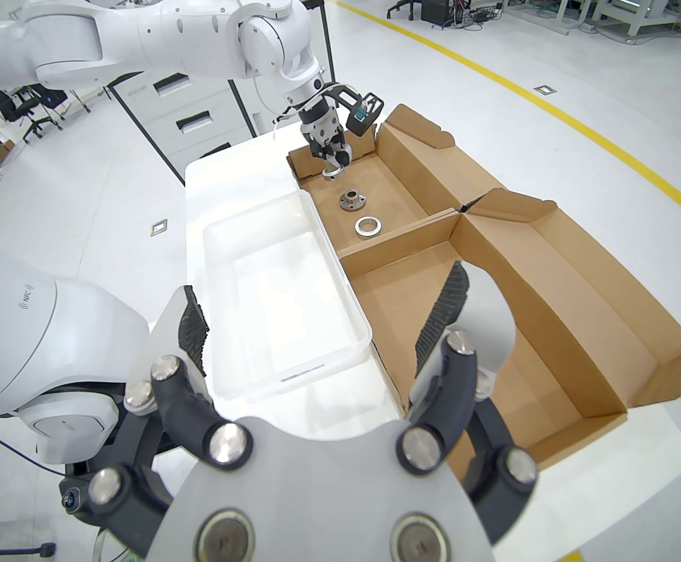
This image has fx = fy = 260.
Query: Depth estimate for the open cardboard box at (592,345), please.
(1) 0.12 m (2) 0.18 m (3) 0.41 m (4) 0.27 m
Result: (4) 0.27 m
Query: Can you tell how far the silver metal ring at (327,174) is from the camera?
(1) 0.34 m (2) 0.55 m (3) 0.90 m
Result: (2) 0.55 m
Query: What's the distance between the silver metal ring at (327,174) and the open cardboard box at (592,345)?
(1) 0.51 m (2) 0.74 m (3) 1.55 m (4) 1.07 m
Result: (1) 0.51 m
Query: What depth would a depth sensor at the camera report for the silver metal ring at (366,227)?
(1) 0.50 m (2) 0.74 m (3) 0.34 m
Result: (1) 0.50 m
